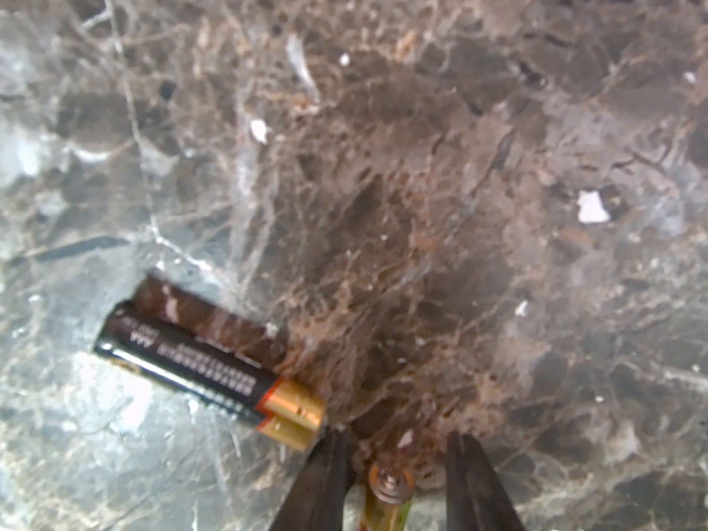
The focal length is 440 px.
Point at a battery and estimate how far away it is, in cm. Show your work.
Pixel: (144, 344)
Edges: (104, 324), (320, 427)
Apparent size = sqrt((320 - 104)^2 + (427 - 324)^2) = 239 px
Actual size ≈ 4.2 cm
Distance from the camera = focal length * actual size / apparent size = 440 * 4.2 / 239 = 7.7 cm
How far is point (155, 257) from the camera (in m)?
0.083
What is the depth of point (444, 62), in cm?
8.0
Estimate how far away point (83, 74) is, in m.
0.075
